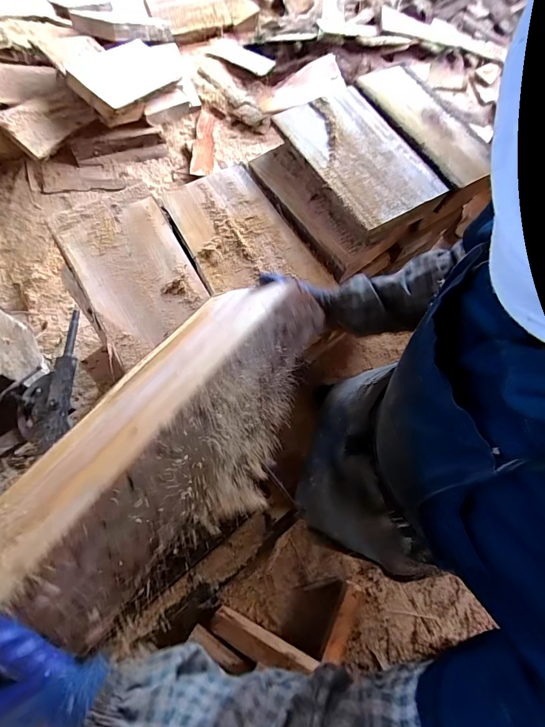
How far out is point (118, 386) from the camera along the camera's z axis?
531 millimetres

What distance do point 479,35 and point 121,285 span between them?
8.322 feet

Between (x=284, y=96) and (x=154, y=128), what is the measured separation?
0.745 metres

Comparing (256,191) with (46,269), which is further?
(46,269)

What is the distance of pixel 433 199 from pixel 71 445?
97.3 centimetres

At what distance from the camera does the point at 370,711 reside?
246 millimetres

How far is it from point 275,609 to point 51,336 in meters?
1.458

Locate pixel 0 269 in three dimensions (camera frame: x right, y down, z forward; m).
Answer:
(-1.347, -0.463, 1.713)

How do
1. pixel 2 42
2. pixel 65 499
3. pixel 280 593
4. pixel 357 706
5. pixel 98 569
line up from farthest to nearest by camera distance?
1. pixel 2 42
2. pixel 280 593
3. pixel 65 499
4. pixel 98 569
5. pixel 357 706

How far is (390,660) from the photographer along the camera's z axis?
3.819 feet

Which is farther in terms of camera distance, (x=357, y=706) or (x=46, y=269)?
(x=46, y=269)

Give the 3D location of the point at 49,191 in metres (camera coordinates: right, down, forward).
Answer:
(-1.220, -0.942, 1.888)

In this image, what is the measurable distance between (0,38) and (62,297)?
1485mm

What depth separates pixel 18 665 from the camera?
0.267m

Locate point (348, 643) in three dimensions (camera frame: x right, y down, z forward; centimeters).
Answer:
(25.7, 94.7, 116.9)

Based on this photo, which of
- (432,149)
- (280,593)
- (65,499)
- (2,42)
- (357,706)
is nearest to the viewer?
(357,706)

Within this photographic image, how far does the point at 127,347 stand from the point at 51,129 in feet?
5.351

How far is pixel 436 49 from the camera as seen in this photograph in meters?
1.946

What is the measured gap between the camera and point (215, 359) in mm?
454

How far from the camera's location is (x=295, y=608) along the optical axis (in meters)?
1.210

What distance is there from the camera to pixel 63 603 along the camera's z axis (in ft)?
0.985

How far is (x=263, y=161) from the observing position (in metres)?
1.033

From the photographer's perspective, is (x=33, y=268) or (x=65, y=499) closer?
(x=65, y=499)
